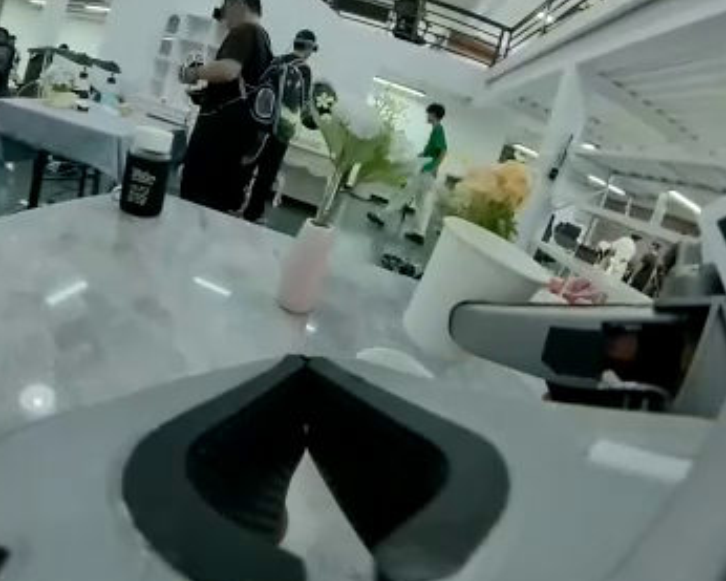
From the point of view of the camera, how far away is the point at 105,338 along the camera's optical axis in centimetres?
25.2

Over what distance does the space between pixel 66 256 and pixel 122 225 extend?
139 millimetres

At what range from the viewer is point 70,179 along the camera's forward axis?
5.770ft

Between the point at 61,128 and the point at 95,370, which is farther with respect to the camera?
the point at 61,128

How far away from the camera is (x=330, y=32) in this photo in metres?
2.77

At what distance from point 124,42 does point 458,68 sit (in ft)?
15.84

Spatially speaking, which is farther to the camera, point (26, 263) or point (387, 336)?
point (387, 336)

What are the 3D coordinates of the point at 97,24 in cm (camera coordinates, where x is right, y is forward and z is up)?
(-364.6, 238.4, 350.7)

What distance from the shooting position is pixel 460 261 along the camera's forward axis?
17.5 centimetres

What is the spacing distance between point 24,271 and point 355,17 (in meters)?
5.58

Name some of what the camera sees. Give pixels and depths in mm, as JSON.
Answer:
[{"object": "held cup", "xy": [479, 284], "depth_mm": 173}]

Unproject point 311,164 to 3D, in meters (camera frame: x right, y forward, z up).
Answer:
(-0.517, 3.071, 1.295)

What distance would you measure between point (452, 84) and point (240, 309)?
204.97 inches

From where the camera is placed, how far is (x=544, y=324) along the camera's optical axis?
0.14 metres

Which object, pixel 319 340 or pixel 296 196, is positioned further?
pixel 296 196

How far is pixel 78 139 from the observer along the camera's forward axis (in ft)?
2.56

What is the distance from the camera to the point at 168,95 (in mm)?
2749

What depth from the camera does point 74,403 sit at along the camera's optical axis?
0.19 m
